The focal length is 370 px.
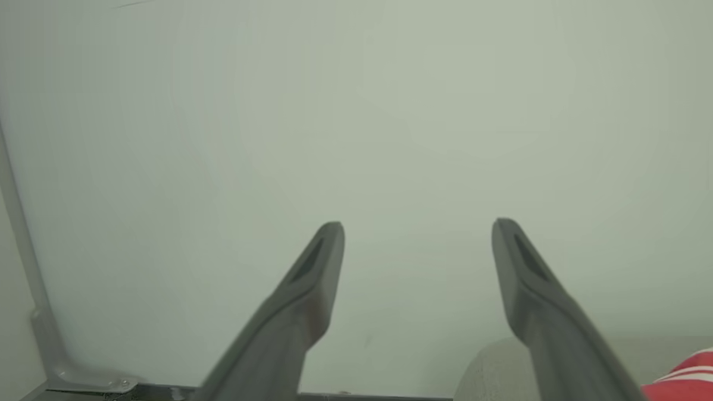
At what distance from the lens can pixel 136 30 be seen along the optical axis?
2.551 ft

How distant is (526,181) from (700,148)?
29.6 centimetres

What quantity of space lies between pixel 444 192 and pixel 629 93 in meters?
0.350

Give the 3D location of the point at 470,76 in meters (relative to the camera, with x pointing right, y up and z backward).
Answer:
(0.198, 0.213, -0.656)

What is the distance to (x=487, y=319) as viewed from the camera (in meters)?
0.742

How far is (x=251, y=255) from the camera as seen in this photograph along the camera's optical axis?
821 mm

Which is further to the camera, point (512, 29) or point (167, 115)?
point (167, 115)

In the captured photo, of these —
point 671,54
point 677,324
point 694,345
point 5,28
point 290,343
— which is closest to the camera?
point 290,343

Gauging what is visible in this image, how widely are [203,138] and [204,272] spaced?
0.947 ft

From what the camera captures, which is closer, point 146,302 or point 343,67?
point 343,67

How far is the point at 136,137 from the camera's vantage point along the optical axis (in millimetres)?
822

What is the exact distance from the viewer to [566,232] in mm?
672

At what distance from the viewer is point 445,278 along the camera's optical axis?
0.743 m

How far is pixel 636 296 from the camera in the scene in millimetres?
665

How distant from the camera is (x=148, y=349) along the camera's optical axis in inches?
36.59

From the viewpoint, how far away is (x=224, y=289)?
0.853m

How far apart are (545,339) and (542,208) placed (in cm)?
67.7

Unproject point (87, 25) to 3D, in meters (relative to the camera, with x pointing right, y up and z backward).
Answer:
(-0.508, 0.330, -0.798)

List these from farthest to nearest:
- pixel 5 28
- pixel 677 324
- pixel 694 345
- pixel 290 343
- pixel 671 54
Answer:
1. pixel 5 28
2. pixel 677 324
3. pixel 671 54
4. pixel 694 345
5. pixel 290 343

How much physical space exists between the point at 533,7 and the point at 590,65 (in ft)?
0.438

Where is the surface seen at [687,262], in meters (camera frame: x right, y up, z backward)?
(0.630, -0.113, -0.631)

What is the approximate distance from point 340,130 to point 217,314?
0.510m

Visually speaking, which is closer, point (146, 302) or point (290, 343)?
point (290, 343)
